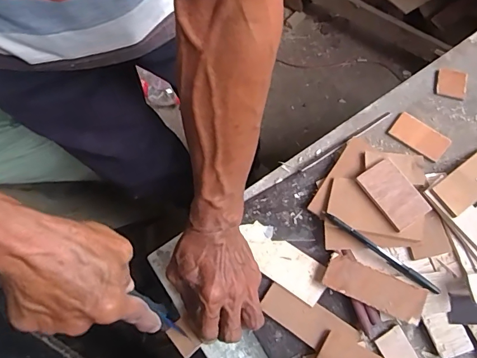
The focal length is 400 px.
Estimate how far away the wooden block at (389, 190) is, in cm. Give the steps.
Endpoints: (370, 167), (416, 222)
Actual span: about 8.4 cm
Span in the image = sqrt((416 - 370)^2 + (222 - 167)^2) = 72 px
Depth = focal length * actual span / span in the image = 400 * 8.4 / 72 = 46.7 cm
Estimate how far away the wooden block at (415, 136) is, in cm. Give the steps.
Endpoints: (394, 121), (444, 152)
Actual span: about 7.7 cm
Span in the image = sqrt((444 - 394)^2 + (152 - 121)^2) = 59 px
Depth = focal length * actual span / span in the image = 400 * 7.7 / 59 = 52.2 cm
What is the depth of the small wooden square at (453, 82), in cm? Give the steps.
Endpoints: (436, 79), (466, 85)
Actual span: about 4.3 cm
Span in the image = sqrt((466 - 436)^2 + (85 - 79)^2) = 31 px
Depth = focal length * actual span / span in the image = 400 * 4.3 / 31 = 55.5 cm
